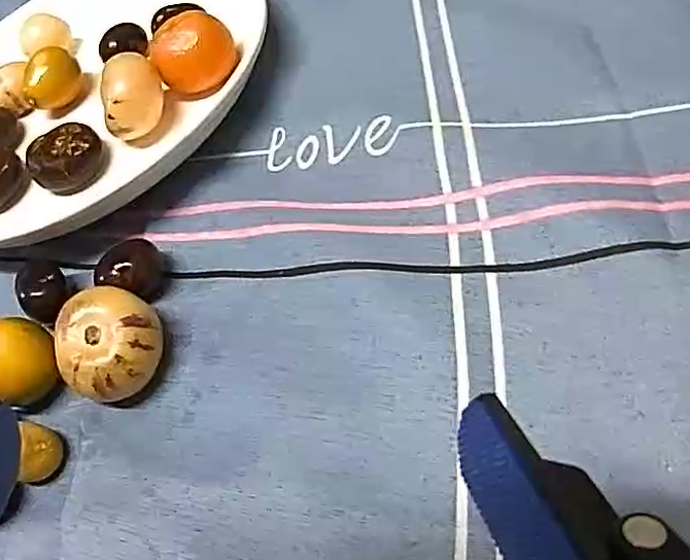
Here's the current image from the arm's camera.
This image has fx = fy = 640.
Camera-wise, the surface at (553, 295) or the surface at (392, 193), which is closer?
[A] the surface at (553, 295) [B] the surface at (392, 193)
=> A
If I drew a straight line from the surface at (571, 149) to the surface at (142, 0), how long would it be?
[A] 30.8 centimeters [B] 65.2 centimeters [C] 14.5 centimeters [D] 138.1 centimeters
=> A
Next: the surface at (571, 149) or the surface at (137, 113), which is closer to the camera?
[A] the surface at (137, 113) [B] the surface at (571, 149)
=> B
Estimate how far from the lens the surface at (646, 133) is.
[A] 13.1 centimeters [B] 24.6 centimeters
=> B
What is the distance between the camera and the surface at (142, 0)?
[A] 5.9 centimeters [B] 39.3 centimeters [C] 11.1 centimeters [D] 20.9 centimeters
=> B
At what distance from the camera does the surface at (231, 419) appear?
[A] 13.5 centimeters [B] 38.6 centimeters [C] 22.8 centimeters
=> C
